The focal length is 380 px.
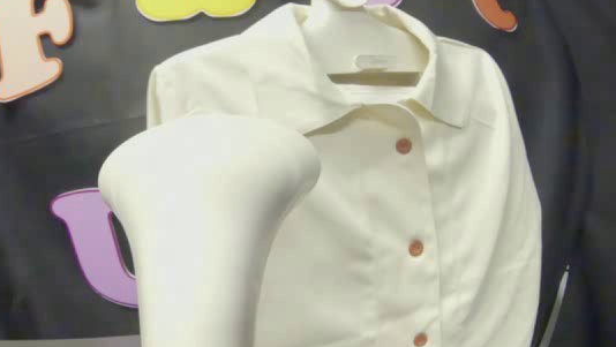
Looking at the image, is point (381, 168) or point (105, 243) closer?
point (381, 168)

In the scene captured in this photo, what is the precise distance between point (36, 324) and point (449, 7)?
1.301 metres

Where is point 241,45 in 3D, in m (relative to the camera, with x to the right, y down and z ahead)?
(-0.052, -0.134, 0.323)

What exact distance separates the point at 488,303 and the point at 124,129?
678 millimetres

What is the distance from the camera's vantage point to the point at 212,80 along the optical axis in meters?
0.312

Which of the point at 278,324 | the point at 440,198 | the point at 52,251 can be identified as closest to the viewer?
the point at 278,324

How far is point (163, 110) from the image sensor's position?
12.38 inches

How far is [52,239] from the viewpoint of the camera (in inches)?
25.01

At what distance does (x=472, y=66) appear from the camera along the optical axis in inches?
15.43

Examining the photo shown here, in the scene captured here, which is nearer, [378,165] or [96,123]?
[378,165]

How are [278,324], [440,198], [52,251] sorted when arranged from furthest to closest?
[52,251] → [440,198] → [278,324]

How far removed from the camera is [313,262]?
0.309 metres

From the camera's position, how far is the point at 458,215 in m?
0.350

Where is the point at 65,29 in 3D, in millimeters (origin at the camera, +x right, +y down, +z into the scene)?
(-466, -377, 622)

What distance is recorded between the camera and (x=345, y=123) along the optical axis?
0.325 meters

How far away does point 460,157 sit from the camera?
356mm

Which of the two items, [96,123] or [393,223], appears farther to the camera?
[96,123]

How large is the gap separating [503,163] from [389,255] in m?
0.171

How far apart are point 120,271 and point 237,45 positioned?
23.61 inches

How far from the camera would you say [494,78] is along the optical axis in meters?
0.395

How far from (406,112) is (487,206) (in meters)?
0.136

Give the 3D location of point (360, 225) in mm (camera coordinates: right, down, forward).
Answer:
(46, 49, 322)

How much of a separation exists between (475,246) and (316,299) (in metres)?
0.175
